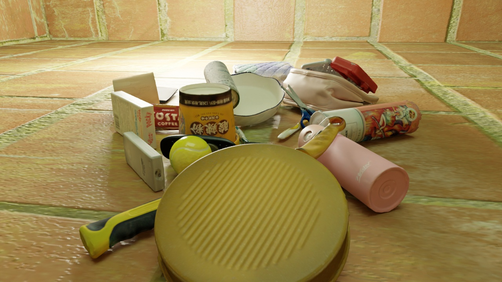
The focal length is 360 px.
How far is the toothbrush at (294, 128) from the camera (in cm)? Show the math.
Edge pixels: (277, 138), (309, 117)
Real size across the line of sight ≈ 8.1 cm
Apparent size = sqrt((309 - 277)^2 + (138 - 117)^2) = 38 px
Distance from the camera = focal length * real size / apparent size = 360 * 8.1 / 38 = 76.7 cm
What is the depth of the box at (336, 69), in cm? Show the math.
Edge pixels: (302, 65), (375, 92)
Real size across the line of sight ≈ 20.6 cm
Apparent size = sqrt((375 - 302)^2 + (92 - 65)^2) = 78 px
Distance from the camera = focal length * real size / apparent size = 360 * 20.6 / 78 = 95.1 cm
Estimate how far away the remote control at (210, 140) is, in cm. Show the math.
Edge pixels: (161, 153), (233, 142)
Real size across the line of sight ≈ 12.1 cm
Apparent size = sqrt((233 - 161)^2 + (153 - 142)^2) = 73 px
Distance from the camera = focal length * real size / apparent size = 360 * 12.1 / 73 = 59.7 cm
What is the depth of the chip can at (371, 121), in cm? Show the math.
Edge pixels: (309, 124), (420, 111)
Real size across the line of sight ≈ 21.6 cm
Apparent size = sqrt((420 - 309)^2 + (124 - 111)^2) = 112 px
Distance from the camera = focal length * real size / apparent size = 360 * 21.6 / 112 = 69.4 cm
